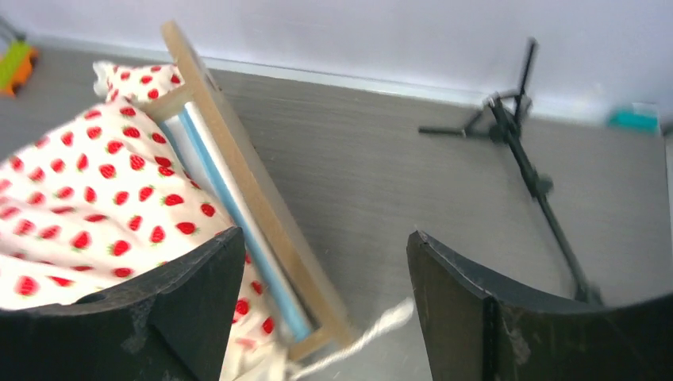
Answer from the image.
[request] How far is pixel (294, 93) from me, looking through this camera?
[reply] I'd say 22.3 in.
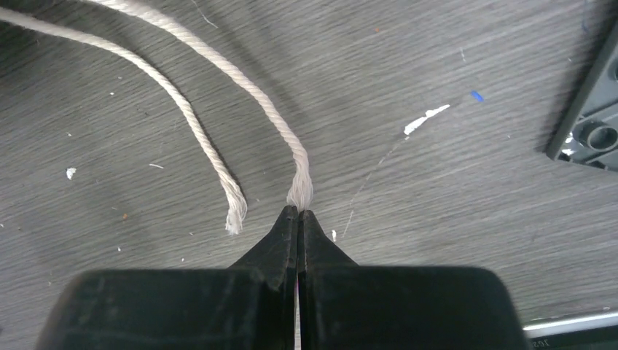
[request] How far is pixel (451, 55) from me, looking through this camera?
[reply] I'd say 6.4 in.
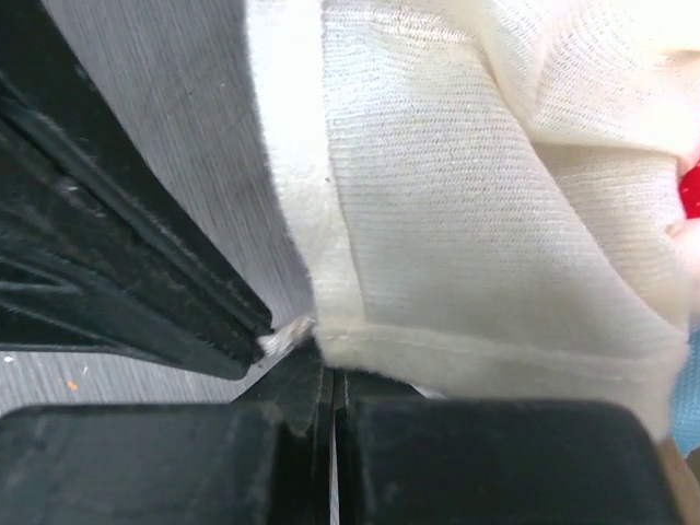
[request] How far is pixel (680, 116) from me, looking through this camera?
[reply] I'd say 2.7 in.
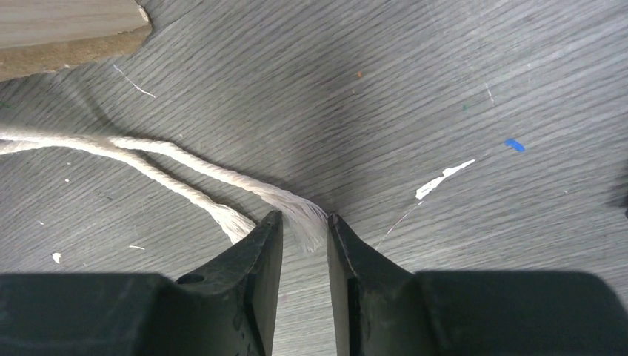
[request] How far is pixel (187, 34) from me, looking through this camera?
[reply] I'd say 4.8 in.
